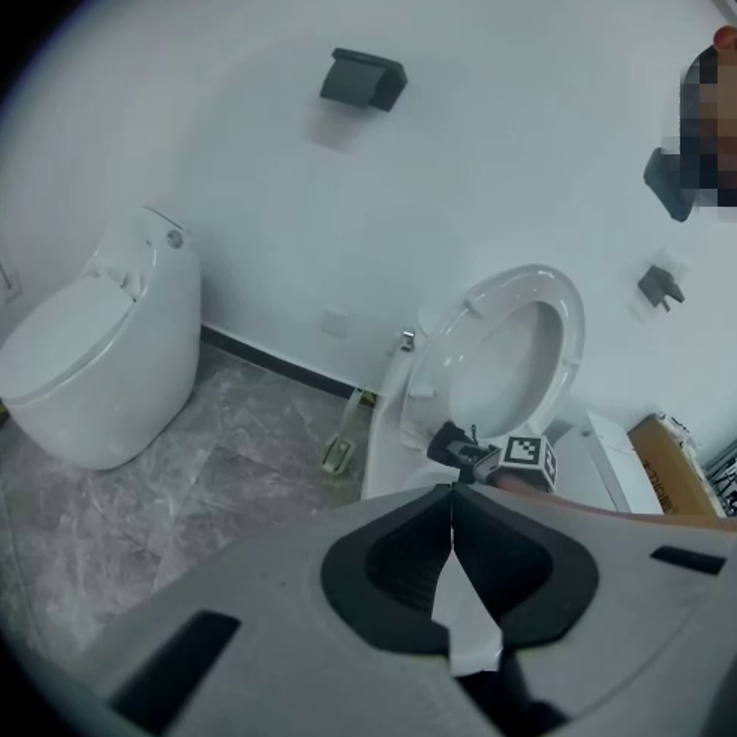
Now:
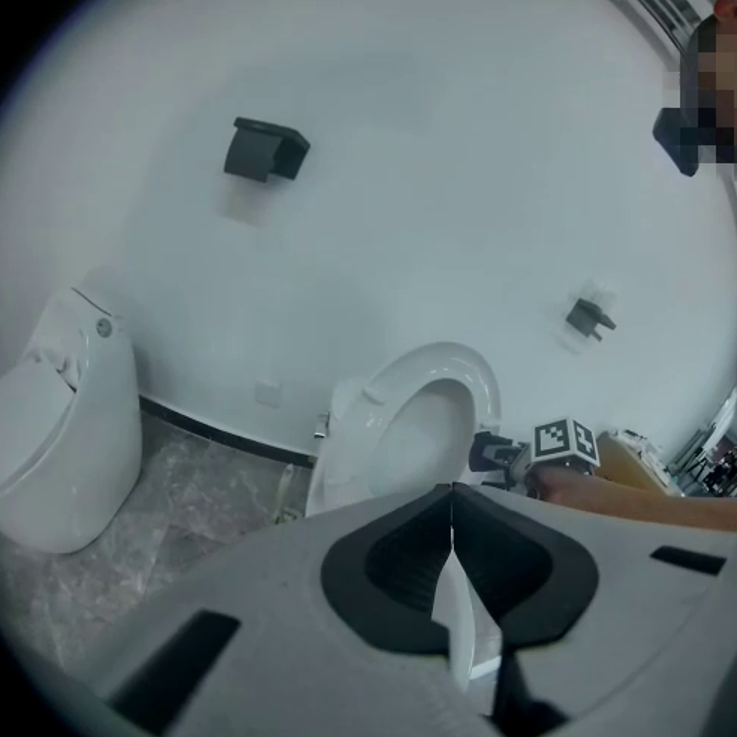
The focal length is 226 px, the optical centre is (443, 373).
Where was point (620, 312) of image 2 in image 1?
[690, 286]
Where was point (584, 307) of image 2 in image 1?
[657, 276]
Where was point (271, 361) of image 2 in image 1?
[345, 290]
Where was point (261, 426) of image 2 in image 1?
[323, 357]
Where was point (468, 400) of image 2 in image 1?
[556, 332]
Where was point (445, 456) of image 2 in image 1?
[523, 391]
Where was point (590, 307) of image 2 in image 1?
[663, 276]
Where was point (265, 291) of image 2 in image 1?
[348, 217]
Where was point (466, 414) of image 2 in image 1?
[552, 347]
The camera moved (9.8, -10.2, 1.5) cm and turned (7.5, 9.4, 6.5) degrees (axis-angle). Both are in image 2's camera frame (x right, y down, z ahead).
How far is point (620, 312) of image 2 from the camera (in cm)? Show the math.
In image 1: (690, 286)
Lens distortion: too large to triangulate
Depth ~ 83.6 cm
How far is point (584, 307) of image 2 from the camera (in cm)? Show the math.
In image 1: (657, 276)
Lens distortion: too large to triangulate
Depth ~ 75.2 cm
